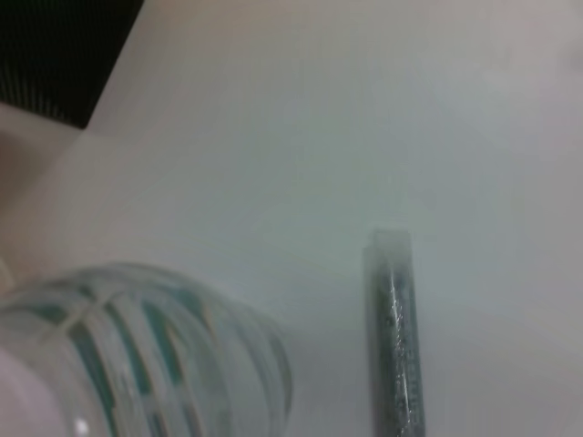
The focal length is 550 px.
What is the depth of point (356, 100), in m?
0.231
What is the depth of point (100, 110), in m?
0.236
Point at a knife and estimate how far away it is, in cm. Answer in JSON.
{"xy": [393, 338], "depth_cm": 20.7}
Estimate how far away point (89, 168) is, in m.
0.230
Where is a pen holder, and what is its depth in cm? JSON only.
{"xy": [55, 55], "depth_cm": 19.9}
